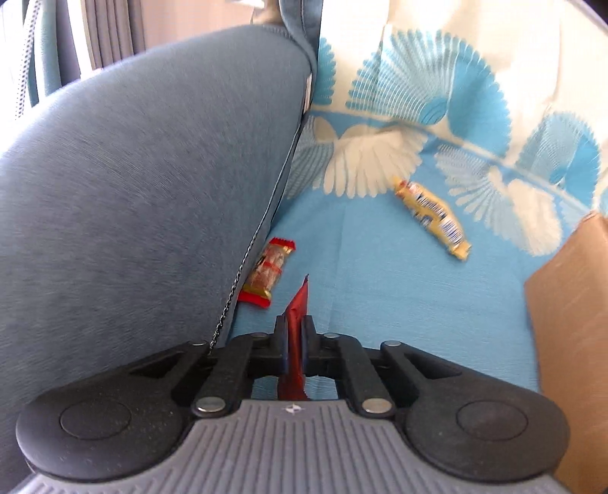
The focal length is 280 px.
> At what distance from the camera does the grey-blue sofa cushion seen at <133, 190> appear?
3.7 in.
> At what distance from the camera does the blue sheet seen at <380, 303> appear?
9.1 in.
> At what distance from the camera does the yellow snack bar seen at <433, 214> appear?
10.6 in.
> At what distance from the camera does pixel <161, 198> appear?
4.1 in.
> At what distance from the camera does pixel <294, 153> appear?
13.9 in.
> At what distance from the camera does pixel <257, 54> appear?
8.8 in.
